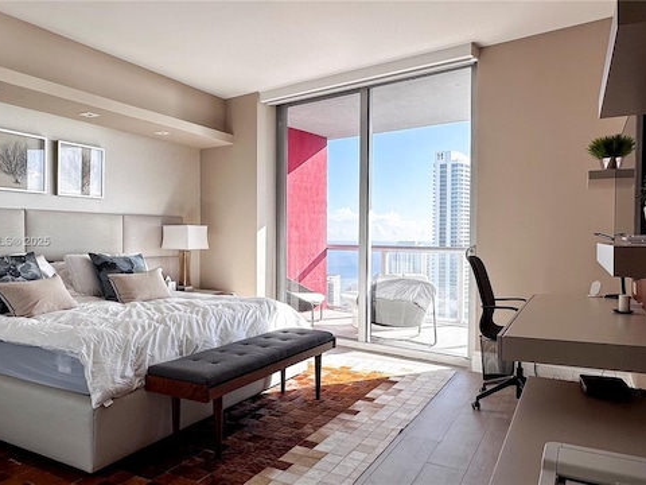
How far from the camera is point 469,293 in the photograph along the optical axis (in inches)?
176

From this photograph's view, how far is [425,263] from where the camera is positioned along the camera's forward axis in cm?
483

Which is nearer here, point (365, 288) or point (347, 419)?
point (347, 419)

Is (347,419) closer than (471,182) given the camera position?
Yes

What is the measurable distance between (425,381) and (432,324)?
98 centimetres

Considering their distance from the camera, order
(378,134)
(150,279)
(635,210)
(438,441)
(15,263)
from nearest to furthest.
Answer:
1. (635,210)
2. (438,441)
3. (15,263)
4. (150,279)
5. (378,134)

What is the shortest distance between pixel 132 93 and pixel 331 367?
322cm

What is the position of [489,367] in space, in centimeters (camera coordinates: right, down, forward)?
(133, 100, 388)

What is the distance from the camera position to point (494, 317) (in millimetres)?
4190

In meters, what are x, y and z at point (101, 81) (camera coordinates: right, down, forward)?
(-2.02, -1.46, 4.27)

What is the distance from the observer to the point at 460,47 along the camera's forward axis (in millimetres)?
4165

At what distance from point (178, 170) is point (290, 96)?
154cm

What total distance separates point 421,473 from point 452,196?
2757 millimetres

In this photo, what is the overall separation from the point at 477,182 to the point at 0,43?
13.1ft

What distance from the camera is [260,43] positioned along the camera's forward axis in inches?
161

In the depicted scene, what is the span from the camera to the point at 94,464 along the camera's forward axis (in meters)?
2.26

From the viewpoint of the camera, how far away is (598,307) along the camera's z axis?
6.54 ft

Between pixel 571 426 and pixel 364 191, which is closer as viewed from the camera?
pixel 571 426

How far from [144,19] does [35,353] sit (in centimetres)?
258

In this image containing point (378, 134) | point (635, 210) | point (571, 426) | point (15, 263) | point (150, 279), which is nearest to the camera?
point (571, 426)

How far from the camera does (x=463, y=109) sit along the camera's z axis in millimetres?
4497

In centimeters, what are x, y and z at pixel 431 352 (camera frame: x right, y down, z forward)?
(106, 108, 471)

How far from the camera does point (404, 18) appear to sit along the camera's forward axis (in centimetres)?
365
